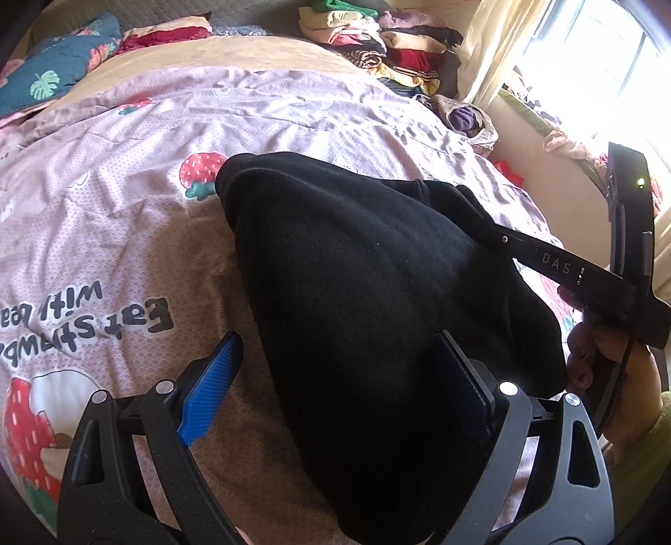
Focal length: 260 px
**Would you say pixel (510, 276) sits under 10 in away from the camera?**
Yes.

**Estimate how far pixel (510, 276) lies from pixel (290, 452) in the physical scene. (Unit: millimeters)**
Approx. 176 mm.

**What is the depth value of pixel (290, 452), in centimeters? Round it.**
Approx. 11 cm.

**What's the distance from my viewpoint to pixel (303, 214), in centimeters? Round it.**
Approx. 12 cm.

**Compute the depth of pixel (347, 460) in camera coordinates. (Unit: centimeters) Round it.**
Approx. 8 cm.

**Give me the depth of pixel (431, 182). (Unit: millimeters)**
Approx. 211 mm.

